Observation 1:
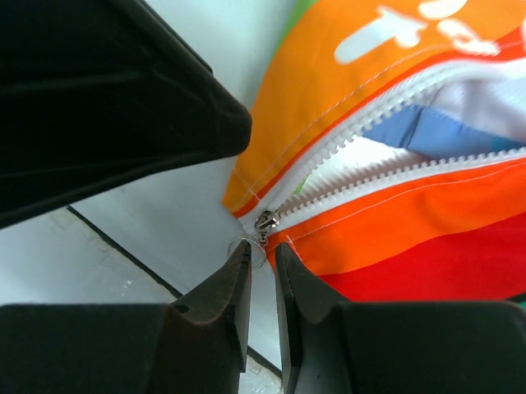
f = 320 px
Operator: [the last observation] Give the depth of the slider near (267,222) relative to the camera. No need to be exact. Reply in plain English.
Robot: The slider near (267,222) is at a depth of 6 inches.
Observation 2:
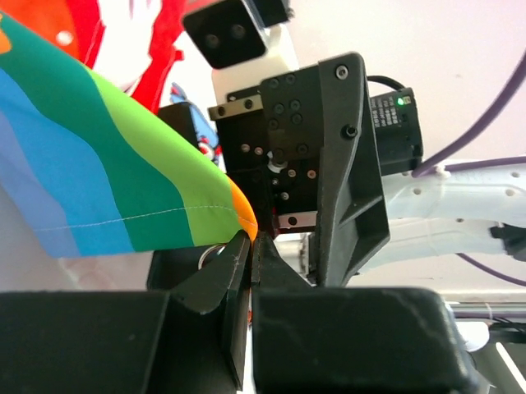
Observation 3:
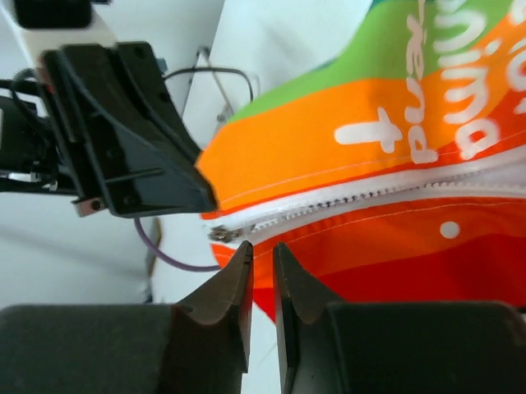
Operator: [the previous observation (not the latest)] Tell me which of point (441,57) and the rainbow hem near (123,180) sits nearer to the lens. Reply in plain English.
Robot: Measured from the camera, the closer of point (441,57) and the rainbow hem near (123,180) is the rainbow hem near (123,180).
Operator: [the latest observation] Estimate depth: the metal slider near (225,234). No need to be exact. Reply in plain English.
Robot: From the lens, the metal slider near (225,234) is about 6 inches away.
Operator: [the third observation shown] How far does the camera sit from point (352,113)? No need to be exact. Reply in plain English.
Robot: The distance from the camera to point (352,113) comes out to 5 inches.
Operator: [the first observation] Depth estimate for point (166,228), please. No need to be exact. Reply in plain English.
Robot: In camera coordinates, point (166,228) has a depth of 7 inches.
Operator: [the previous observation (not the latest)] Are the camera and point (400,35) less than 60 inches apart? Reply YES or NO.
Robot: YES
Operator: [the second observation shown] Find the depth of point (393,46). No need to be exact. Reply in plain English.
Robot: The z-distance from the camera to point (393,46) is 28 inches.
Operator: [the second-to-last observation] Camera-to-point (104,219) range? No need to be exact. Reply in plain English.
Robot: From where the picture was taken, point (104,219) is about 7 inches away.
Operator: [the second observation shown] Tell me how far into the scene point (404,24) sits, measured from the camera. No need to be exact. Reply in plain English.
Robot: Point (404,24) has a depth from the camera of 27 inches.
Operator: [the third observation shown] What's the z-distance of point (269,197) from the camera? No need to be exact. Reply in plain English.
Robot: The camera depth at point (269,197) is 6 inches.
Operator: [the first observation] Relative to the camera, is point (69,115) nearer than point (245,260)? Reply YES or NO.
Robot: YES
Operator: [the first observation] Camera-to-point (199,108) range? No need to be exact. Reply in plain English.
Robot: The photo places point (199,108) at a depth of 3 inches.
